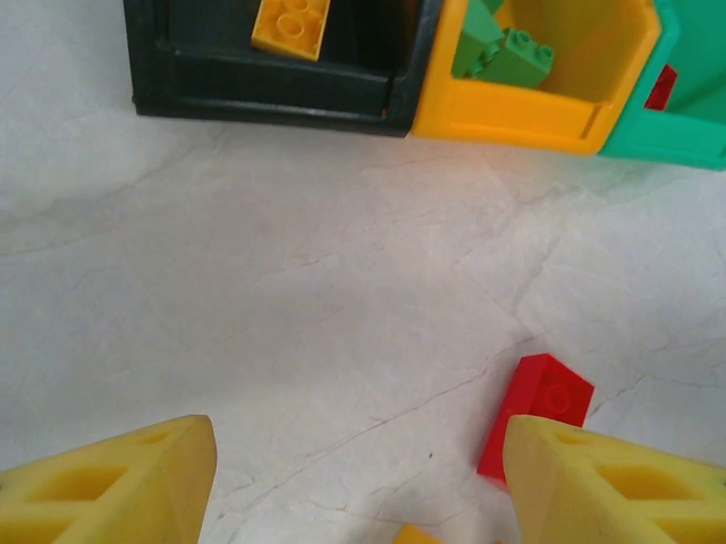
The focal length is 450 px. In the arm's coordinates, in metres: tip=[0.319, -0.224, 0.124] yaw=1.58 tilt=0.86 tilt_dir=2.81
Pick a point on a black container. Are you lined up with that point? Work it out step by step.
Black container: pixel (197, 68)
Going straight down, the gripper lands at: (270, 436)
Gap right in the image ≈ -0.044 m
Gap up in the image ≈ 0.135 m
Image right, in the arm's axes = (cos(yaw), sin(yaw)) = (cos(1.58), sin(1.58)) = (-0.009, 1.000)
Image up, in the arm's axes = (-sin(yaw), cos(yaw)) = (-1.000, -0.009)
Move = gap right × image right + gap up × image up = -0.044 × (-0.009, 1.000) + 0.135 × (-1.000, -0.009) = (-0.135, -0.045) m
Goal = tip + move = (0.319, -0.224) + (-0.135, -0.045) = (0.184, -0.269) m
Distance to move = √((-0.135)² + (-0.045)²) = 0.142 m
Lined up (within 0.02 m)? 0.142 ≥ 0.02, so no
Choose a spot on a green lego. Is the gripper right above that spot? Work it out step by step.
Green lego: pixel (523, 62)
Going straight down, the gripper lands at: (270, 436)
Gap right in the image ≈ 0.127 m
Gap up in the image ≈ 0.201 m
Image right, in the arm's axes = (cos(yaw), sin(yaw)) = (cos(1.58), sin(1.58)) = (-0.009, 1.000)
Image up, in the arm's axes = (-sin(yaw), cos(yaw)) = (-1.000, -0.009)
Move = gap right × image right + gap up × image up = 0.127 × (-0.009, 1.000) + 0.201 × (-1.000, -0.009) = (-0.202, 0.125) m
Goal = tip + move = (0.319, -0.224) + (-0.202, 0.125) = (0.117, -0.099) m
Distance to move = √((-0.202)² + 0.125²) = 0.238 m
Lined up (within 0.02 m)? 0.238 ≥ 0.02, so no
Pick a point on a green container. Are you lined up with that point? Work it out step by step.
Green container: pixel (682, 135)
Going straight down, the gripper lands at: (270, 436)
Gap right in the image ≈ 0.232 m
Gap up in the image ≈ 0.169 m
Image right, in the arm's axes = (cos(yaw), sin(yaw)) = (cos(1.58), sin(1.58)) = (-0.009, 1.000)
Image up, in the arm's axes = (-sin(yaw), cos(yaw)) = (-1.000, -0.009)
Move = gap right × image right + gap up × image up = 0.232 × (-0.009, 1.000) + 0.169 × (-1.000, -0.009) = (-0.171, 0.230) m
Goal = tip + move = (0.319, -0.224) + (-0.171, 0.230) = (0.148, 0.006) m
Distance to move = √((-0.171)² + 0.230²) = 0.287 m
Lined up (within 0.02 m)? 0.287 ≥ 0.02, so no
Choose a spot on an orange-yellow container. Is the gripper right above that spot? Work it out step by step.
Orange-yellow container: pixel (604, 40)
Going straight down, the gripper lands at: (270, 436)
Gap right in the image ≈ 0.158 m
Gap up in the image ≈ 0.201 m
Image right, in the arm's axes = (cos(yaw), sin(yaw)) = (cos(1.58), sin(1.58)) = (-0.009, 1.000)
Image up, in the arm's axes = (-sin(yaw), cos(yaw)) = (-1.000, -0.009)
Move = gap right × image right + gap up × image up = 0.158 × (-0.009, 1.000) + 0.201 × (-1.000, -0.009) = (-0.202, 0.156) m
Goal = tip + move = (0.319, -0.224) + (-0.202, 0.156) = (0.117, -0.068) m
Distance to move = √((-0.202)² + 0.156²) = 0.255 m
Lined up (within 0.02 m)? 0.255 ≥ 0.02, so no
